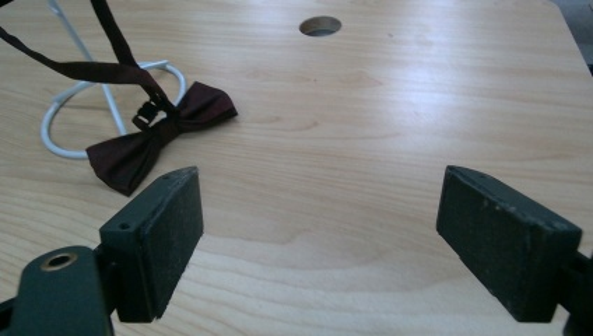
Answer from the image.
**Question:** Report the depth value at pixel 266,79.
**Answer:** 29.6 cm

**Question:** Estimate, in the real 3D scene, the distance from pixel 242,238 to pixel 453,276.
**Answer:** 12.4 cm

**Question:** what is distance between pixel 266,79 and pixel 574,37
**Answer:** 31.3 cm

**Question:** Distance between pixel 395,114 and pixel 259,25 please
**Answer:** 21.5 cm

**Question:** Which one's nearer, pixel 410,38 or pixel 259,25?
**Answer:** pixel 410,38

